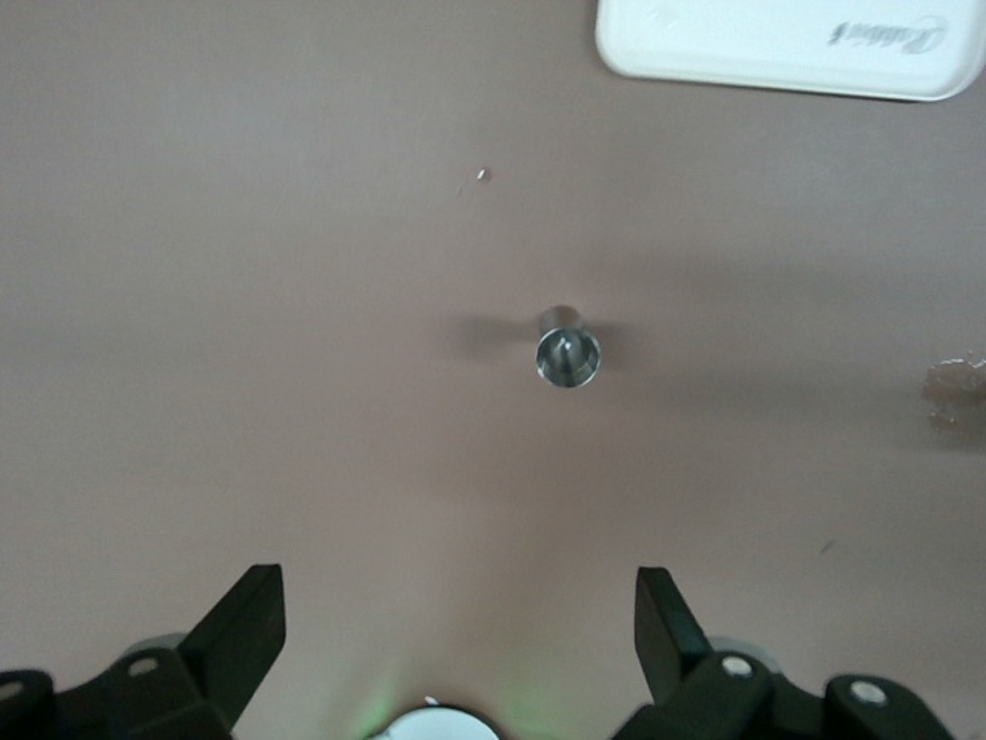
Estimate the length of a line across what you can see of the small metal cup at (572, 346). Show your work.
True span ≈ 4.5 cm
Opposite edges: (538, 346), (598, 346)
Span in pixels = 598 − 538 = 60 px
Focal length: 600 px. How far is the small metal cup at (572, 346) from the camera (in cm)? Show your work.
Depth = focal length × true span / span in pixels = 600 × 4.5 / 60 = 45.0 cm
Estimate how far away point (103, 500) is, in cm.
61.8
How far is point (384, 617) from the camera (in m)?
0.653
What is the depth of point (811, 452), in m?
0.585
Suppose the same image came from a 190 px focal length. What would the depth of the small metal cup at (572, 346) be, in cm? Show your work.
Depth = focal length × true span / span in pixels = 190 × 4.5 / 60 = 14.2 cm
